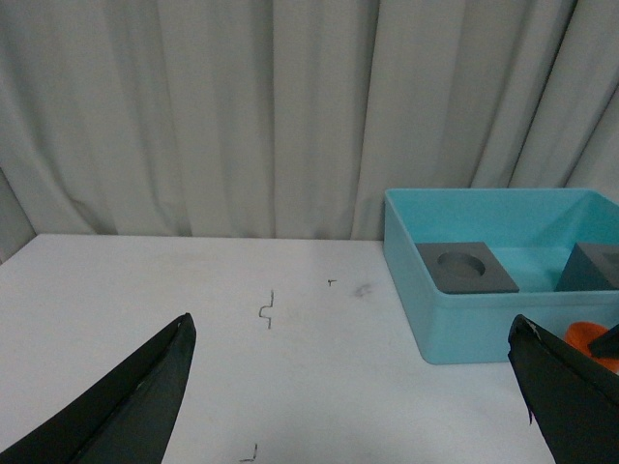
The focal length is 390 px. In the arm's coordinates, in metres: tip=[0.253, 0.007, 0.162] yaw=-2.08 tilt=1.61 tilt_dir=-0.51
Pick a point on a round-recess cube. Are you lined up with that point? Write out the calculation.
Round-recess cube: at (466, 267)
Going straight down, the gripper lands: below the image
Error right in the image ~ 0.175 m
Error up in the image ~ 0.290 m
Image right, in the arm's axes = (cos(yaw), sin(yaw)) = (cos(-2.08), sin(-2.08)) = (-0.487, -0.873)
Image up, in the arm's axes = (-sin(yaw), cos(yaw)) = (0.873, -0.487)
Move = error right * image right + error up * image up = 0.175 * (-0.487, -0.873) + 0.290 * (0.873, -0.487) = (0.168, -0.294) m
Target = tip + move = (0.253, 0.007) + (0.168, -0.294) = (0.421, -0.287) m
Length of the move = sqrt(0.168**2 + (-0.294)**2) = 0.339 m
Lined up (within 0.02 m)? 0.339 >= 0.02, so no
